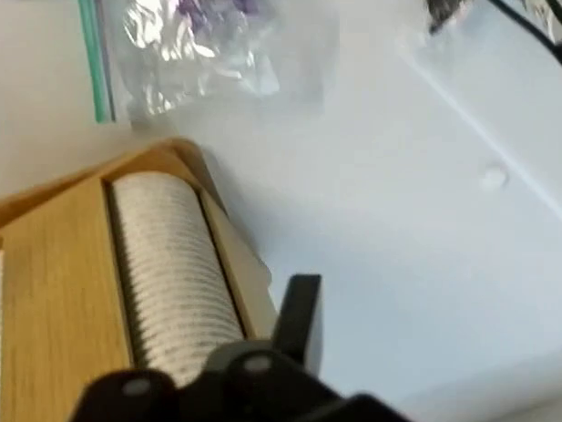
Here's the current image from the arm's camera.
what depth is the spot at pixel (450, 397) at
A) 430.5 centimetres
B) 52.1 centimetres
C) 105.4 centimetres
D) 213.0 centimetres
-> C) 105.4 centimetres
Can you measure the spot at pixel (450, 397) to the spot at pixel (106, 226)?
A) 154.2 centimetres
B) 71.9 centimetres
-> B) 71.9 centimetres
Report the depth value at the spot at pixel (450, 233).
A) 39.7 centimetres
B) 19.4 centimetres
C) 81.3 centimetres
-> C) 81.3 centimetres
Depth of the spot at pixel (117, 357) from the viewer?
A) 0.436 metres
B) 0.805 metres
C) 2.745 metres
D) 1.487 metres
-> A) 0.436 metres
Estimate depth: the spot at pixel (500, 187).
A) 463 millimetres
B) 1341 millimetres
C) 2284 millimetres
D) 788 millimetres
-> D) 788 millimetres
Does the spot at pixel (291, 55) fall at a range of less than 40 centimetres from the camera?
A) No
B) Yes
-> A) No
